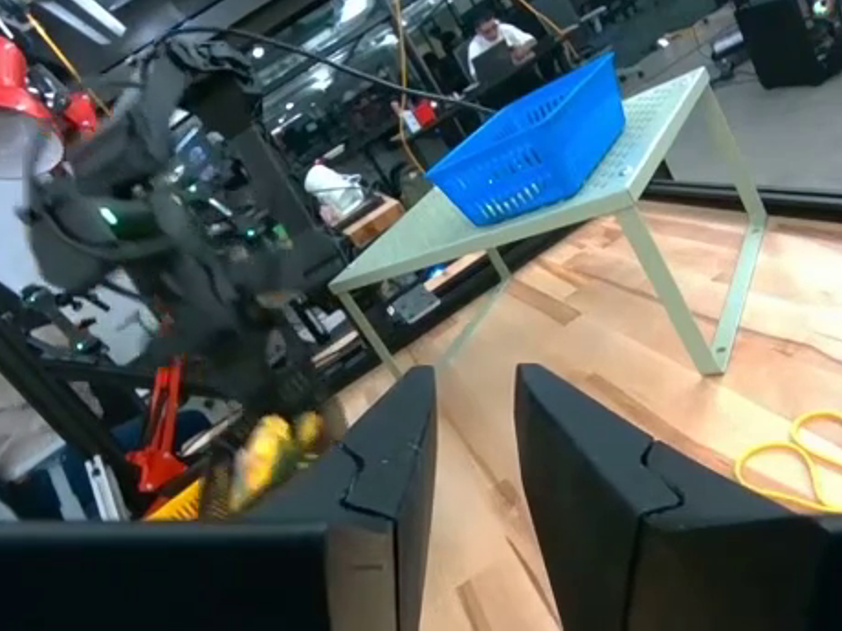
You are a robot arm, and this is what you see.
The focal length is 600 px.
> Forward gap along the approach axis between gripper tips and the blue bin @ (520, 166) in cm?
~31.9 centimetres.
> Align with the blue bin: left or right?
Right.
